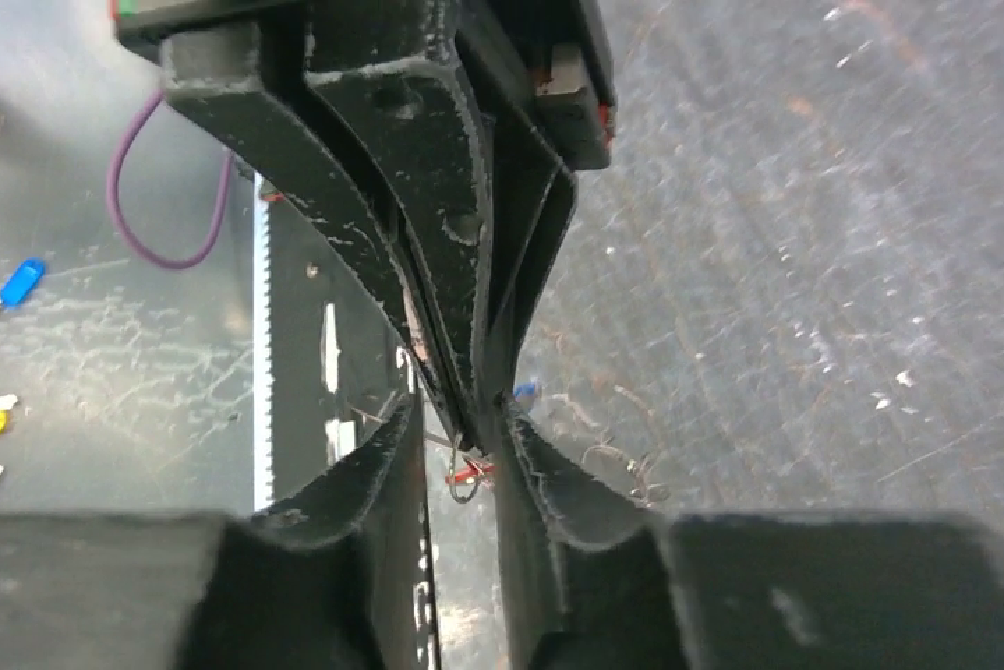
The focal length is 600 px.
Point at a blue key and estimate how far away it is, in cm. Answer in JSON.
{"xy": [25, 278], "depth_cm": 52.1}
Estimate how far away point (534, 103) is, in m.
0.125
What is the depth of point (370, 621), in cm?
10.9
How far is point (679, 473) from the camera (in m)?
0.427
